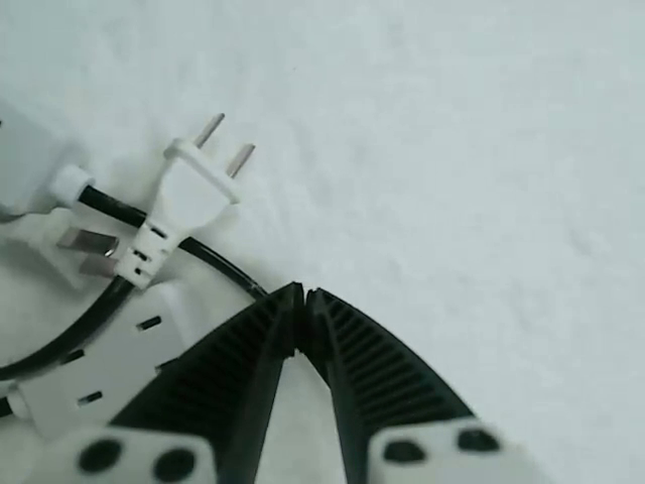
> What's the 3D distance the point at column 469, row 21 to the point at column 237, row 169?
8.5cm.
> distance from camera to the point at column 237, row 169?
13.4cm.
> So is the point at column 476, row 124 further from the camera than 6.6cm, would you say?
Yes.
